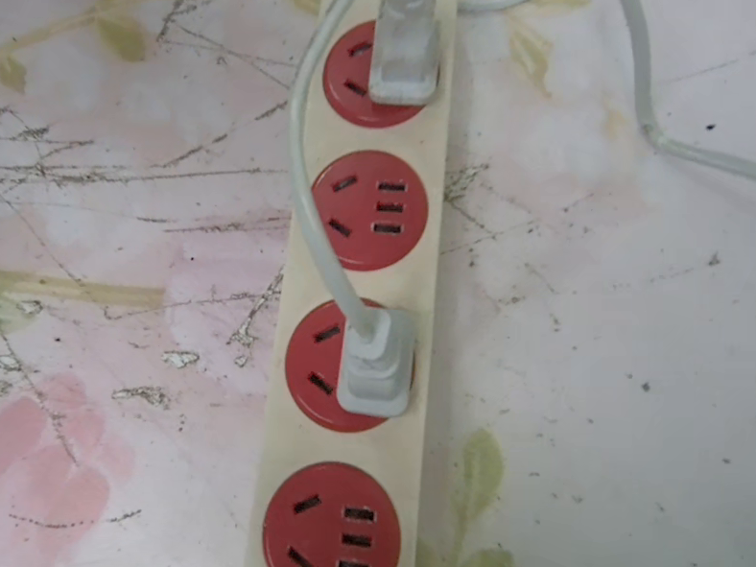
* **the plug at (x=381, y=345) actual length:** 29 mm
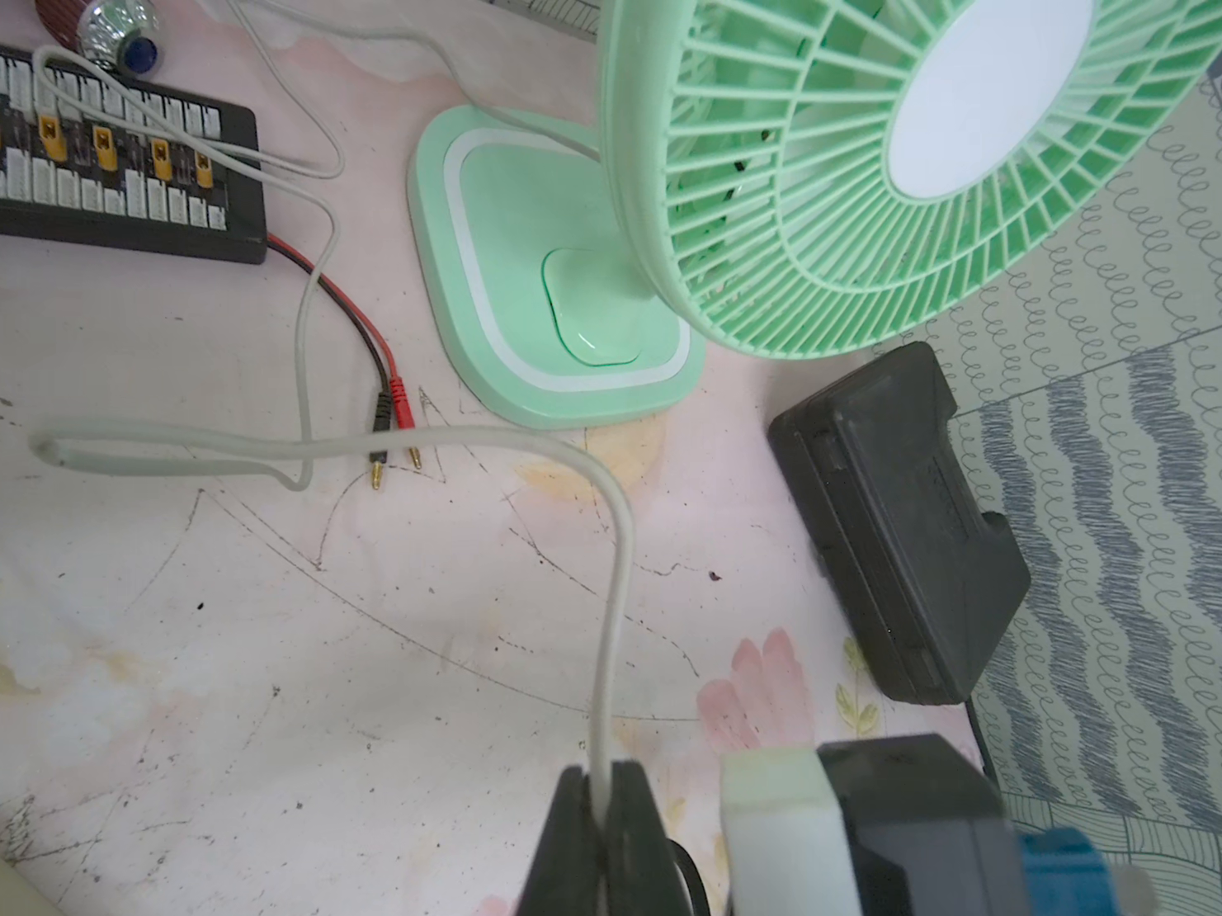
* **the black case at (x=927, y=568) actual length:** 234 mm
